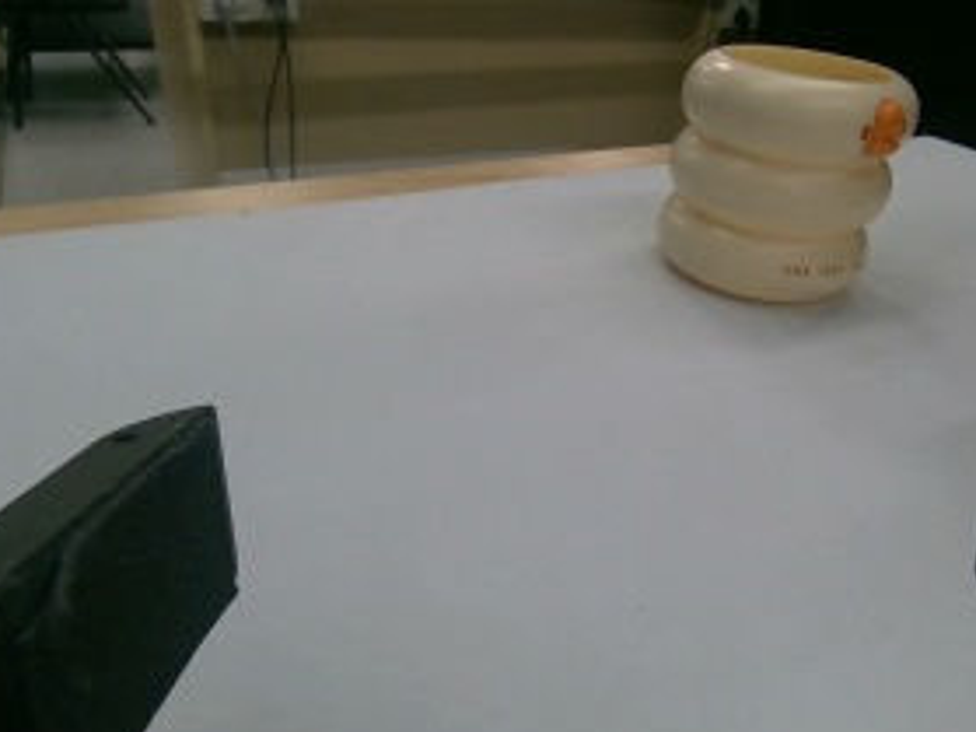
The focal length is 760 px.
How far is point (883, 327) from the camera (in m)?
0.35
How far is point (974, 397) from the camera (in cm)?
30.6
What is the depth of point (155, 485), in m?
0.07
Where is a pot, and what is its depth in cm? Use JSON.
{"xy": [788, 169], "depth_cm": 32.5}
